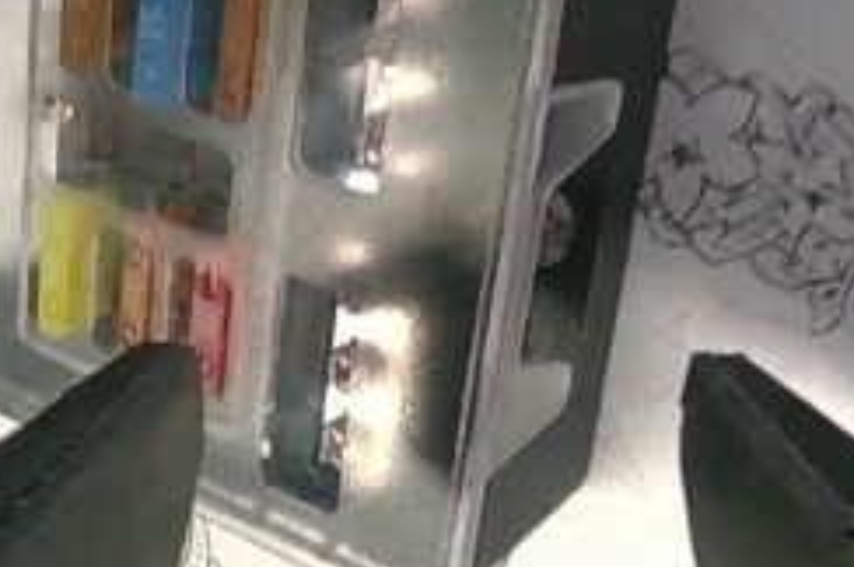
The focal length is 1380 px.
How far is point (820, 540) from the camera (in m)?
0.095
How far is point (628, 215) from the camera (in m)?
0.174
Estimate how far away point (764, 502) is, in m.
0.113
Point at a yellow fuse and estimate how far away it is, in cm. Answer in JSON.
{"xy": [71, 215], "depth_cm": 17.5}
